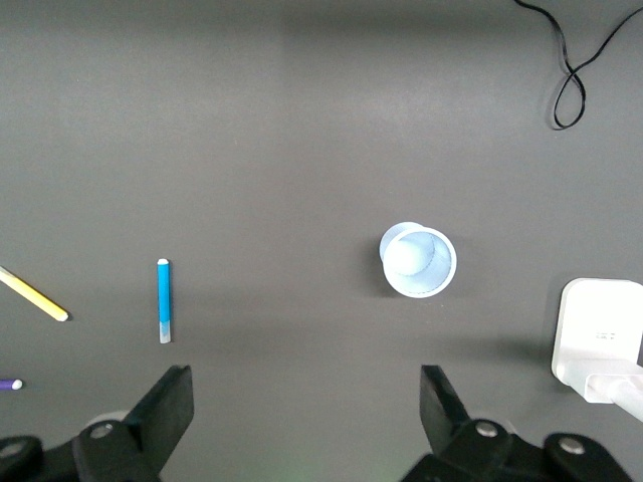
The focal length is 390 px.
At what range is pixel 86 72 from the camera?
552 mm

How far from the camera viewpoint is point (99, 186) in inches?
22.75

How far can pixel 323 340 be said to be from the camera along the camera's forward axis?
608 mm

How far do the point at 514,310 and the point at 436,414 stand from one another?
535mm

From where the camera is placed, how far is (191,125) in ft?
1.837

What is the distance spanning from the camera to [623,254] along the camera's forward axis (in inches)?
22.58

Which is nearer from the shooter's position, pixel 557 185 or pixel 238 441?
pixel 557 185

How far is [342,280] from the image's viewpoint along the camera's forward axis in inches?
23.27

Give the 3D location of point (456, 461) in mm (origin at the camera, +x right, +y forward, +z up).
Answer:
(30, 88, -50)

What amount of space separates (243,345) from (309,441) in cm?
19.6

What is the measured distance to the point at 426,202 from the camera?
56.9 centimetres

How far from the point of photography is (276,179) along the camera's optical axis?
22.40 inches

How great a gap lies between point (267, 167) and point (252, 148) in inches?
1.36

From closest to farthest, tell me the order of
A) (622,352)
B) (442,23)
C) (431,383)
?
(431,383) < (442,23) < (622,352)

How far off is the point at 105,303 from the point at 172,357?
5.29 inches

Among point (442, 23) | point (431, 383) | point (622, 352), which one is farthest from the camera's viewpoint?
point (622, 352)

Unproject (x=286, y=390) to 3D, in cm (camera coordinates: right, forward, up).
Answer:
(-6.0, 62.3, -23.7)

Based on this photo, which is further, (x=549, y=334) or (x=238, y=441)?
(x=238, y=441)

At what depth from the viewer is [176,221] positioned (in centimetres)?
58.3

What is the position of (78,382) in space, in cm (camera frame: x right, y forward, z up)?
(-40.1, 63.0, -22.9)

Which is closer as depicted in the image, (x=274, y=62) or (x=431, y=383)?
(x=431, y=383)

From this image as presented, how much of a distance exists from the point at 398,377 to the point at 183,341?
345 mm

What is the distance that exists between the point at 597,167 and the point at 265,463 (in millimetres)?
692
